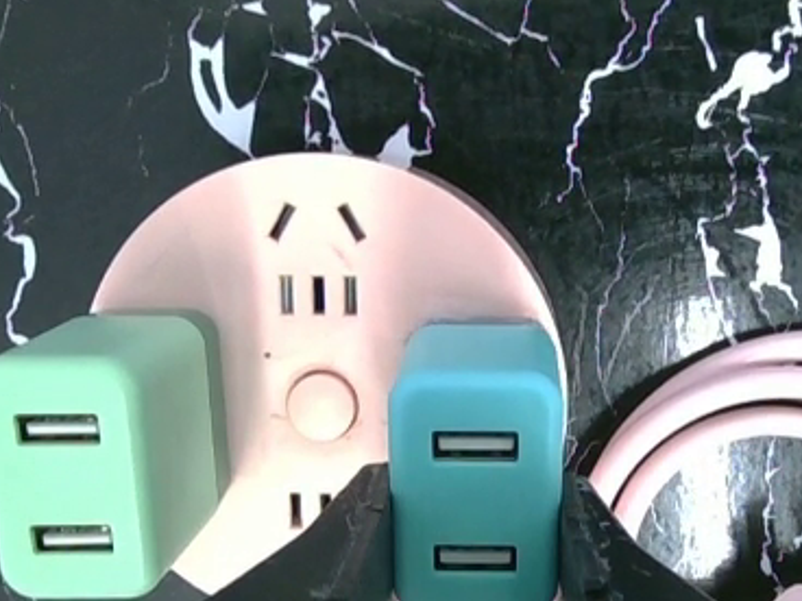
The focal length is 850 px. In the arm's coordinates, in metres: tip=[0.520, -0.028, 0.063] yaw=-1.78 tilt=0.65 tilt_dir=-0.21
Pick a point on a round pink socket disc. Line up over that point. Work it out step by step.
Round pink socket disc: at (314, 271)
Where the gripper would land: (480, 496)
Error right in the image ≈ -0.031 m
Error up in the image ≈ 0.037 m
Image right, in the arm's axes = (cos(yaw), sin(yaw)) = (cos(-1.78), sin(-1.78)) = (-0.208, -0.978)
Image up, in the arm's axes = (-sin(yaw), cos(yaw)) = (0.978, -0.208)
Move = error right × image right + error up × image up = -0.031 × (-0.208, -0.978) + 0.037 × (0.978, -0.208) = (0.043, 0.023) m
Target = tip + move = (0.520, -0.028) + (0.043, 0.023) = (0.563, -0.005) m
Length of the move = √(0.043² + 0.023²) = 0.049 m
Lined up to begin with (within 0.02 m)? 0.049 ≥ 0.02, so no
